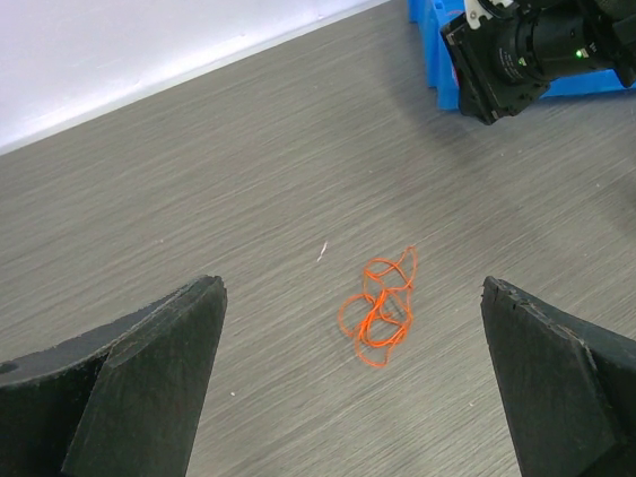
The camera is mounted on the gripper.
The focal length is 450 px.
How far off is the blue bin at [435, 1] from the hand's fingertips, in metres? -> Around 0.430 metres
